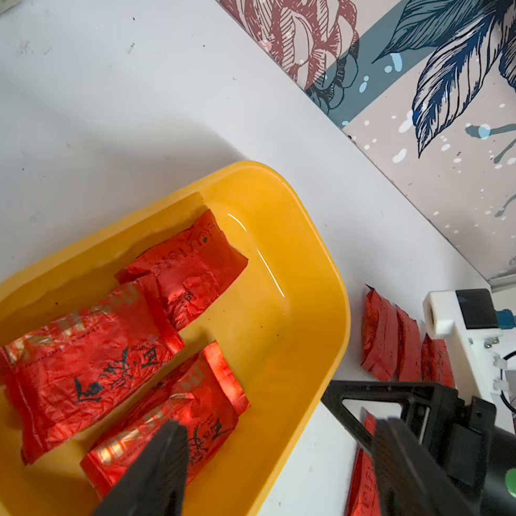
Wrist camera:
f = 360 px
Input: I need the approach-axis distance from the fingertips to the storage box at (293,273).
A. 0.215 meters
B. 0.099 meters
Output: A
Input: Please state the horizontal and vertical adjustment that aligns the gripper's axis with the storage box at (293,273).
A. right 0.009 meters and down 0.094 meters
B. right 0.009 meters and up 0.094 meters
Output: A
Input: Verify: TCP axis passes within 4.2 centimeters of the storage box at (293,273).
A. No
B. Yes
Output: A
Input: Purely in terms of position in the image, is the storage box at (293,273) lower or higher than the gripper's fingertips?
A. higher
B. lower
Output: A
